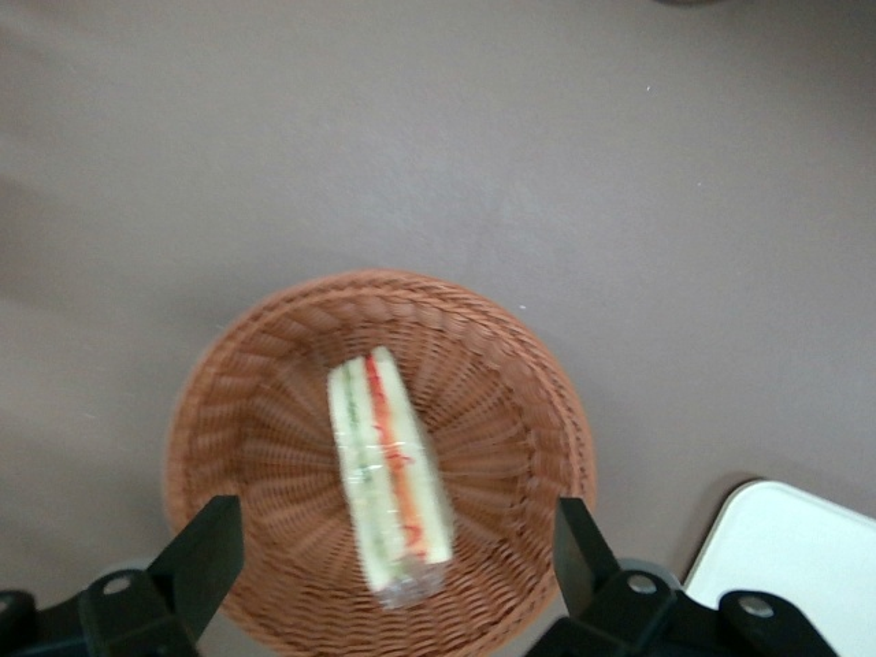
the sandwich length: 15.6 centimetres
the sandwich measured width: 5.5 centimetres
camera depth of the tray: 42.5 centimetres
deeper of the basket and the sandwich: The basket
